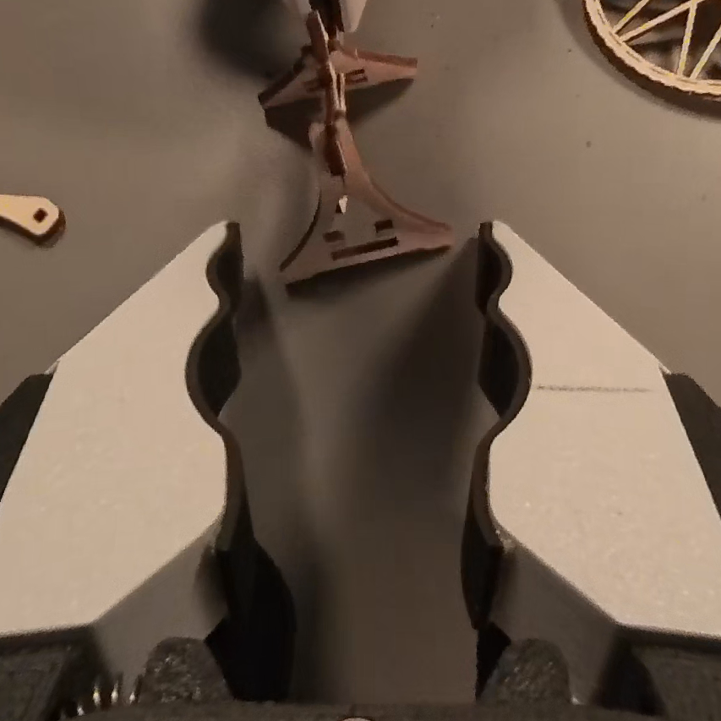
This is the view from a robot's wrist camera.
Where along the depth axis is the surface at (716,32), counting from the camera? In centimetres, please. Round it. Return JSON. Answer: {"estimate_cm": 15}
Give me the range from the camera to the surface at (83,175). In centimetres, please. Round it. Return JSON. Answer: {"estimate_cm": 17}
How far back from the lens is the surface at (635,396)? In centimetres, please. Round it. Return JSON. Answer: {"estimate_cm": 9}
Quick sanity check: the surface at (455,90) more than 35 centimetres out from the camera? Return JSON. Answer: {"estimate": false}
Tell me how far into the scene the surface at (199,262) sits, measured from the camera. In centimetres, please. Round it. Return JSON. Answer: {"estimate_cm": 12}
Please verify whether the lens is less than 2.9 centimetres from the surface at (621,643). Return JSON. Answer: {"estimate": false}
